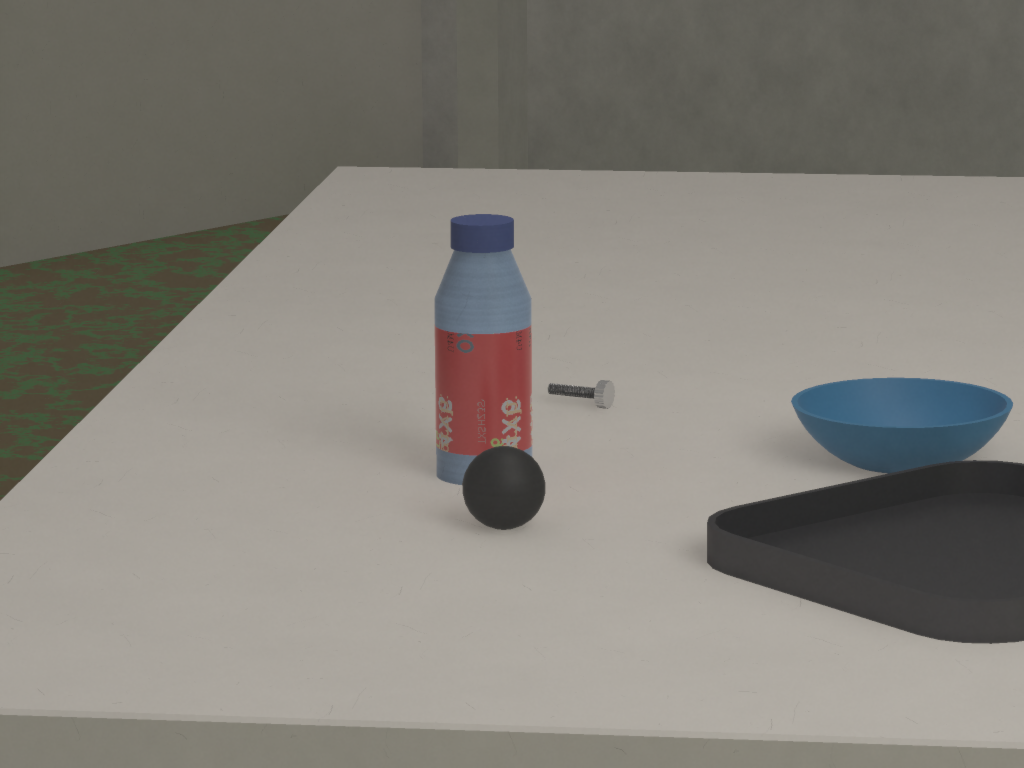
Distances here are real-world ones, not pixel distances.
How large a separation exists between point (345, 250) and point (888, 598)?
0.866 metres

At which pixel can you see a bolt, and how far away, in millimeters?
[596, 393], 2110 millimeters

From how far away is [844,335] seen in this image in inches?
89.89

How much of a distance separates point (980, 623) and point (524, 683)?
19.4 cm

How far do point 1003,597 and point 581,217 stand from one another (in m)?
0.913

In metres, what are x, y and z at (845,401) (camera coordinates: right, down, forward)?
(0.164, 0.009, 2.036)

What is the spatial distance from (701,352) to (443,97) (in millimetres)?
3943

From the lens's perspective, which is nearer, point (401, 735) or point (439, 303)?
point (401, 735)

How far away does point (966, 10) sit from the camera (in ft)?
17.848

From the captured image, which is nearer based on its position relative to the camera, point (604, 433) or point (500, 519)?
point (500, 519)

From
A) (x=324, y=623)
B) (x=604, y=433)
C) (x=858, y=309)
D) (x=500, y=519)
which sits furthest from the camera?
(x=858, y=309)

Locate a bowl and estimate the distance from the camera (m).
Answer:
[901, 420], 2.037 m

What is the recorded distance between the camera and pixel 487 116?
478.6 cm

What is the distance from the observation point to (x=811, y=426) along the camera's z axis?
1975 millimetres

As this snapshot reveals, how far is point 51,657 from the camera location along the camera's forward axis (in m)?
1.691

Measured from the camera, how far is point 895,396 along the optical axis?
2.042 m

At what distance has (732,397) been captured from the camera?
213.8 cm

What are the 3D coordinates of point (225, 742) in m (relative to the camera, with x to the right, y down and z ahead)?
(-0.111, 0.140, 1.613)

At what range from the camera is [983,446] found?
198.3cm
